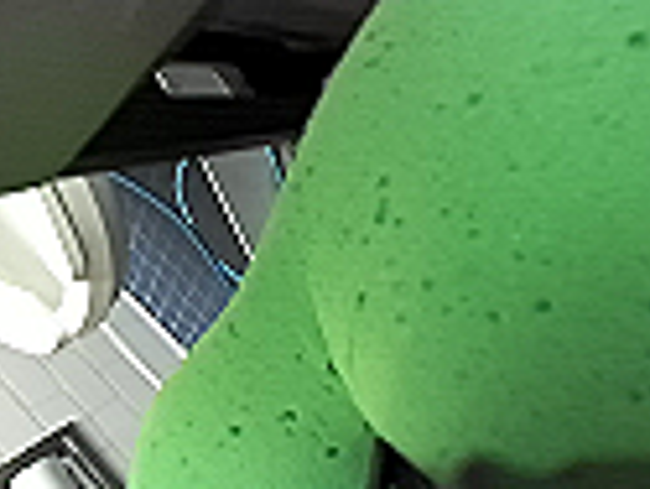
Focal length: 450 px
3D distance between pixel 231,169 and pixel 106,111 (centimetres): 41.5
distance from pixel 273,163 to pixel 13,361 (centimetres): 92.9
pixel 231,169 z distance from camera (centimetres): 52.4
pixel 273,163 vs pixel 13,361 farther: pixel 13,361
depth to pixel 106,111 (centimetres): 11.6
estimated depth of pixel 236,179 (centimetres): 52.3
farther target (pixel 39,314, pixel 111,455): pixel 111,455
